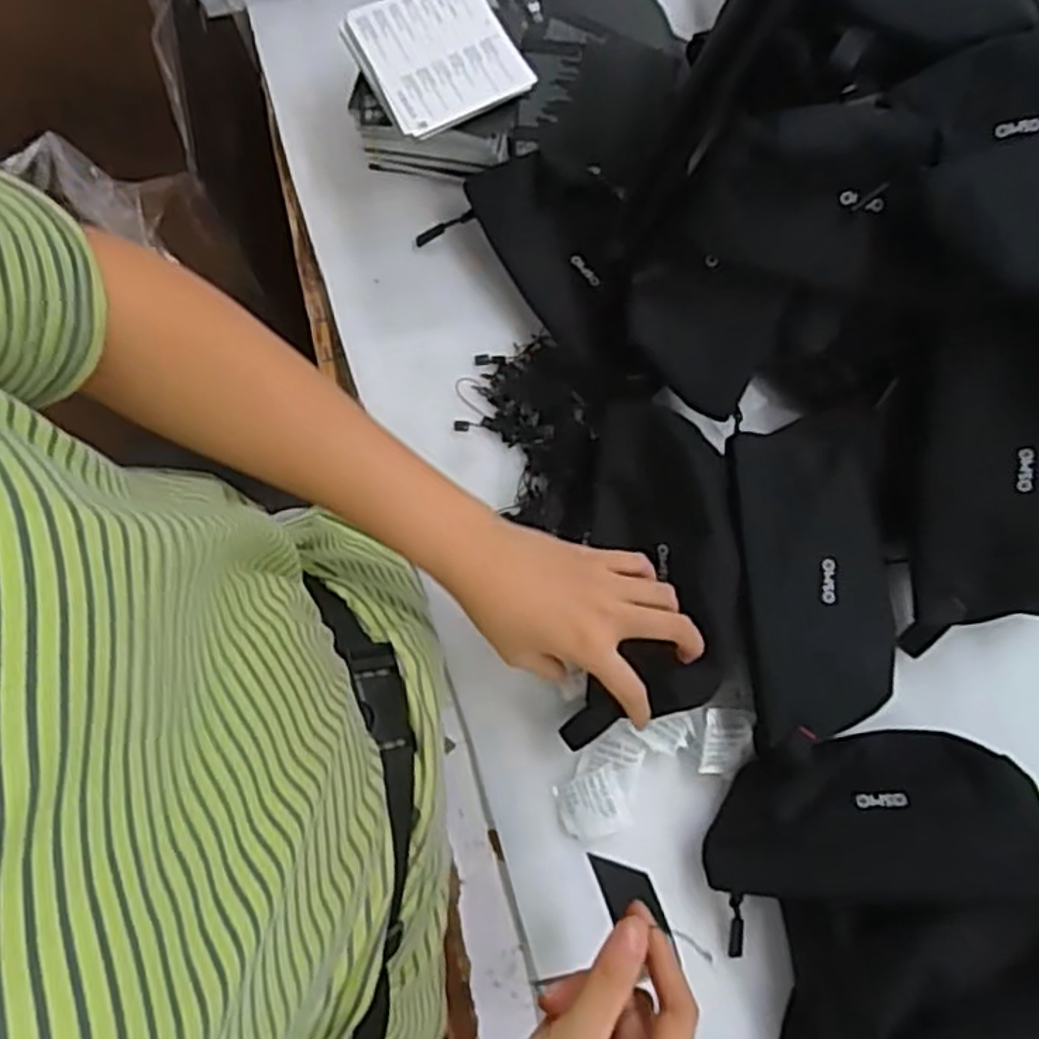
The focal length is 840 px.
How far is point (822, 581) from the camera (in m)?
0.505
